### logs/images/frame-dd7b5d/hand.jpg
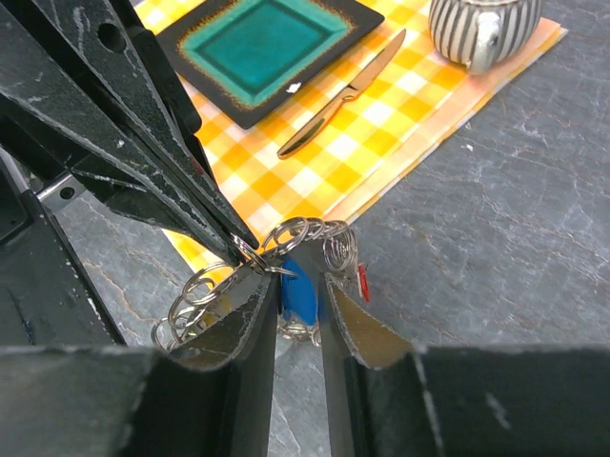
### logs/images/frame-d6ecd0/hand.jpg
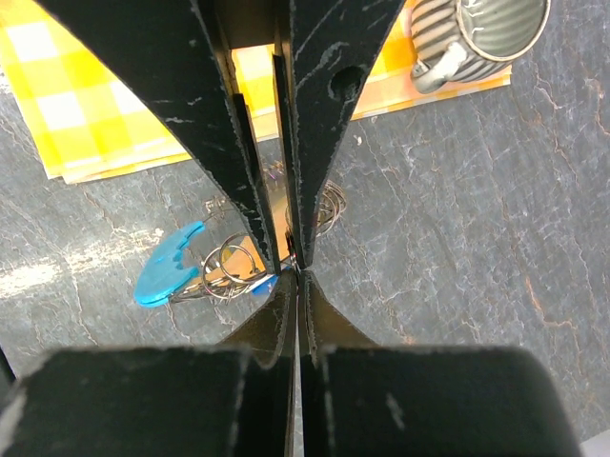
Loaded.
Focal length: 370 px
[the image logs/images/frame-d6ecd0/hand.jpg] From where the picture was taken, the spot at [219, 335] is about 0.359 m away.
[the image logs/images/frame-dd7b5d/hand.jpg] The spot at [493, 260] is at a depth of 0.300 m.
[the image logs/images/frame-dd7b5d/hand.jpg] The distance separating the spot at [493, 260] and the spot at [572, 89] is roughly 0.201 m.
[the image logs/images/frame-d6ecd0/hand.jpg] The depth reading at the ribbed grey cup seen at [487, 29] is 0.322 m.
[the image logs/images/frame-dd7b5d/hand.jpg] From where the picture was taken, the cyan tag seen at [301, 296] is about 0.150 m away.
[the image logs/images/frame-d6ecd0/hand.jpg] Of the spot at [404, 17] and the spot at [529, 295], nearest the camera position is the spot at [404, 17].
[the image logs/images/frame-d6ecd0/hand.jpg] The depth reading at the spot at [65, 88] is 0.280 m.
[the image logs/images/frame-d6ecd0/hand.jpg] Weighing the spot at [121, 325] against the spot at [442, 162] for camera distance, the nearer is the spot at [121, 325].
